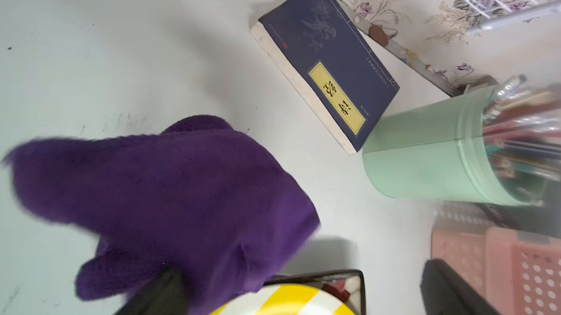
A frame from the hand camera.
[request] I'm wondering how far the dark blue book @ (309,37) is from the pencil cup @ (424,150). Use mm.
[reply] 180 millimetres.
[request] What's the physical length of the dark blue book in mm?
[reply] 183 millimetres.
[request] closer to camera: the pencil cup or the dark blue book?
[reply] The pencil cup.
